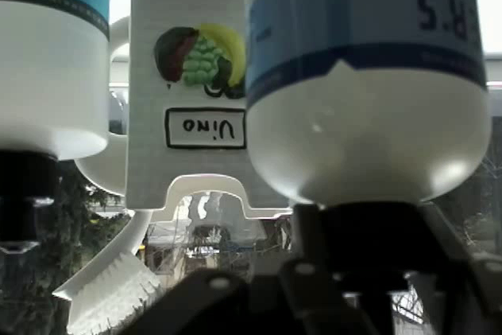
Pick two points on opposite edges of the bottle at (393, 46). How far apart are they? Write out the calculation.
Physical size ≈ 5.8 cm
Opposite edges: (248, 48), (480, 45)
Apparent size = √((480 − 248)² + (48 − 45)²) = 232 px
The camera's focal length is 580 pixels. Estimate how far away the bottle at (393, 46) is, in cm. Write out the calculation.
Depth = focal length × physical size ÷ apparent size = 580 × 5.8 ÷ 232 = 14.5 cm
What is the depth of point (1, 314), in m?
0.606
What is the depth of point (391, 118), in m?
0.136
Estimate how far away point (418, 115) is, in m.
0.137
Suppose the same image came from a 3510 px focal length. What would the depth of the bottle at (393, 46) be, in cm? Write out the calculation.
Depth = focal length × physical size ÷ apparent size = 3510 × 5.8 ÷ 232 = 87.8 cm
